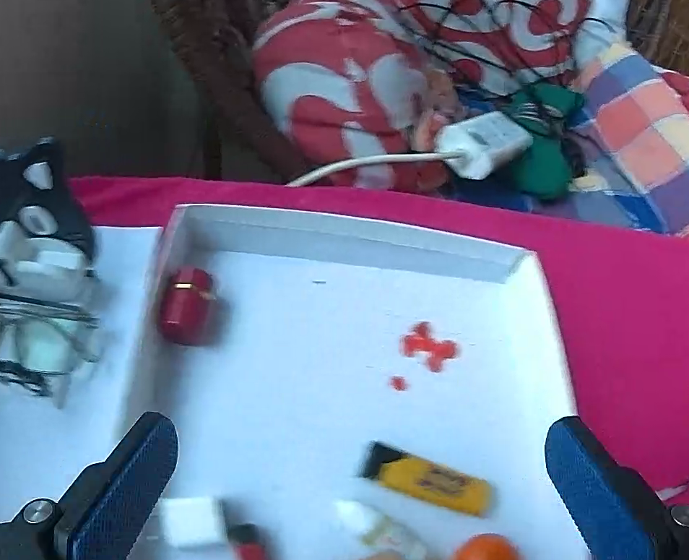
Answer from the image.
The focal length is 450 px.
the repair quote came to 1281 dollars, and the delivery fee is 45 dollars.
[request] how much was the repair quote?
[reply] 1281 dollars
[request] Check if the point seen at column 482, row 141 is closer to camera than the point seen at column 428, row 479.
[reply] no
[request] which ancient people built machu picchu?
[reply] the inca
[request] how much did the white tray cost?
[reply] can't tell from the photo
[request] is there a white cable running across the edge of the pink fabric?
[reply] yes, there is
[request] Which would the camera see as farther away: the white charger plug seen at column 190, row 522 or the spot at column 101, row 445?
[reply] the spot at column 101, row 445
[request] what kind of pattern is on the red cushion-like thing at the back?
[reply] it has big pale swirly shapes on a red background.
